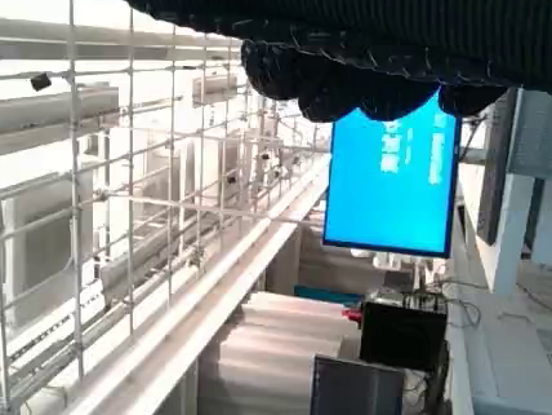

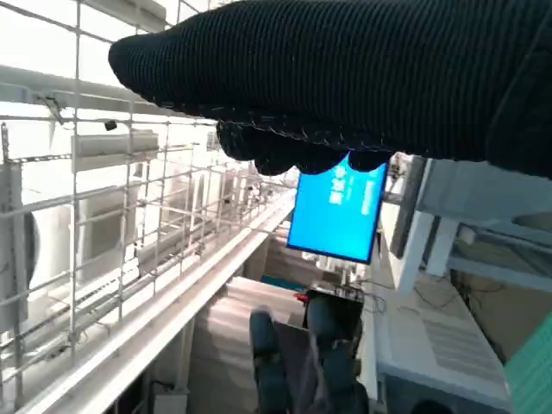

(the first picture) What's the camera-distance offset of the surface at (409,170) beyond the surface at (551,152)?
41 centimeters.
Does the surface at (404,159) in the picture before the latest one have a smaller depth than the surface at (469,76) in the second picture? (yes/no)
No.
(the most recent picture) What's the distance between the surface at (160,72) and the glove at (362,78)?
4 centimeters.
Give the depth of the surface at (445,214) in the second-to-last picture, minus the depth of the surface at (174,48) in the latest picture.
124 centimeters.
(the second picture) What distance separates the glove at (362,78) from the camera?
6 centimeters.
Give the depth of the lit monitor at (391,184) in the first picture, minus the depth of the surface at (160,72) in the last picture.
127 centimeters.
